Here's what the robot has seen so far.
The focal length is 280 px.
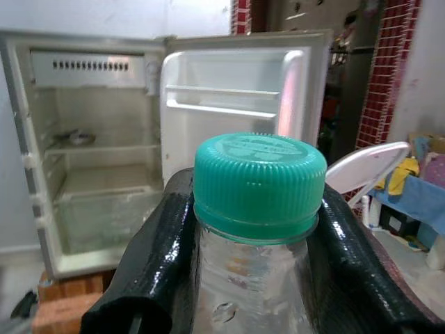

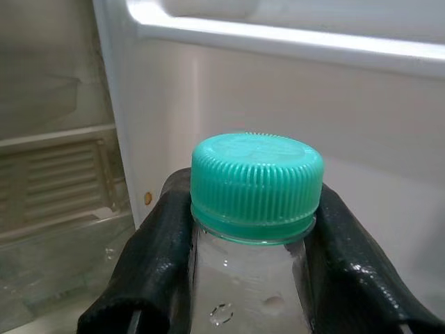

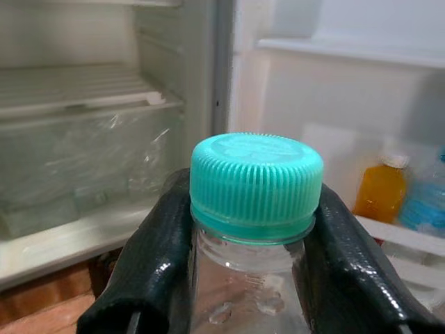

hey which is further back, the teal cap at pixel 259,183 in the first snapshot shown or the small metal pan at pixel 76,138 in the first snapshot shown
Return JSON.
{"estimate": "small metal pan"}
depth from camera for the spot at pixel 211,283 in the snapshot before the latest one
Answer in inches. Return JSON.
{"estimate_in": 2.8}
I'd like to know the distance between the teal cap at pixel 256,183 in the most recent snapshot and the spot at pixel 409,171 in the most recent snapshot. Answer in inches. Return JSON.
{"estimate_in": 15.6}
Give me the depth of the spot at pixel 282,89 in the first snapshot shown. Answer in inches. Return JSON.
{"estimate_in": 22.1}
